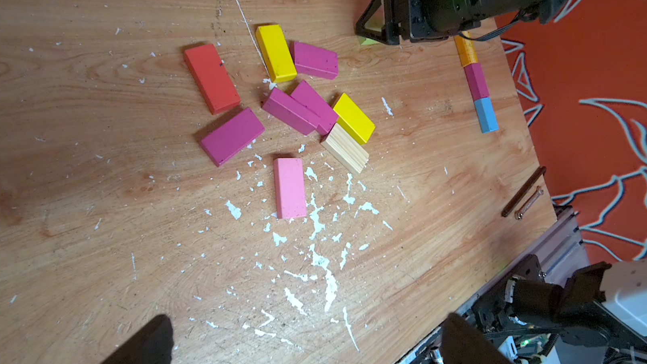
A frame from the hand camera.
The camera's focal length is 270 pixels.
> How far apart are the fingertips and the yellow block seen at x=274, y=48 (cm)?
From the fingertips, the distance to the yellow block seen at x=274, y=48 comes to 27.7 cm.
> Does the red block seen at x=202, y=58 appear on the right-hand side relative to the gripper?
nope
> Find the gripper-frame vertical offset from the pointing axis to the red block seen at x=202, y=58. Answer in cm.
For the arm to point straight at the red block seen at x=202, y=58, its up/down shift in the tool frame is 6.5 cm up.
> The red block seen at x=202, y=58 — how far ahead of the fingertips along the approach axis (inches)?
The gripper's remaining advance to be level with the red block seen at x=202, y=58 is 8.7 in.
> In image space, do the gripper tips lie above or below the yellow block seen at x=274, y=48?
The gripper tips appear below the yellow block seen at x=274, y=48 in the shot.
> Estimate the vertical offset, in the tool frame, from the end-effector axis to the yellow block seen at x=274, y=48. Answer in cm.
In the gripper's own frame, the vertical correction needed to align with the yellow block seen at x=274, y=48 is 7.1 cm up.
